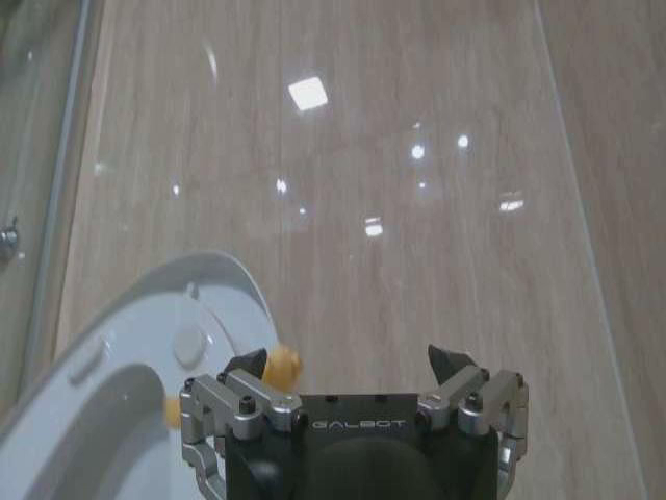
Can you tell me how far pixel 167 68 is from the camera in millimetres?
818

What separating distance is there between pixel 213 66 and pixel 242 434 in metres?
0.78

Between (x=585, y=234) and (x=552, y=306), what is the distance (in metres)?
0.09

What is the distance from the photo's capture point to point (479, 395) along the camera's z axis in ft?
0.42

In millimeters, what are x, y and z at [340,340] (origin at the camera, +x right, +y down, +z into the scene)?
(7, 103, 543)

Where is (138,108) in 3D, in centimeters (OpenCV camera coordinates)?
(-48.3, -26.6, 82.1)

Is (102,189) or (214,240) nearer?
(214,240)

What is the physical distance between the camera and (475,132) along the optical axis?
1.759 ft

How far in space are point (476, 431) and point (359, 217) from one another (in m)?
0.47

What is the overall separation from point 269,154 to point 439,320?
0.39m

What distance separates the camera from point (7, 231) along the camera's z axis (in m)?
0.82

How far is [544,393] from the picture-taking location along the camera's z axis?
1.424ft

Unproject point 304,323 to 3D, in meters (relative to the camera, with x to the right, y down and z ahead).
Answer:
(-0.054, 0.087, 0.569)

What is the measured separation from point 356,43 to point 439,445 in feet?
2.10

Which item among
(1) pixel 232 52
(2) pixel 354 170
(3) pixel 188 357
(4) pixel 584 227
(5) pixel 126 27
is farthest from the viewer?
(5) pixel 126 27

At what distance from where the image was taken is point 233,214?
66.2 cm

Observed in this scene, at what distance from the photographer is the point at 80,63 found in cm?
90.4

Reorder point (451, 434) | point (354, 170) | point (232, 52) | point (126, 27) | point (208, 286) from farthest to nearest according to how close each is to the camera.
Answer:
point (126, 27), point (232, 52), point (354, 170), point (208, 286), point (451, 434)

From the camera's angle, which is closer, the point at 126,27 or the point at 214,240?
the point at 214,240

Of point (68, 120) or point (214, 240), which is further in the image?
point (68, 120)

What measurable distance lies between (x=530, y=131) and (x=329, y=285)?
35.7 centimetres

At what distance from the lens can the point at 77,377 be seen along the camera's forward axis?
33.4 cm

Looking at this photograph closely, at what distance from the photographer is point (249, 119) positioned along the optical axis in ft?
2.29
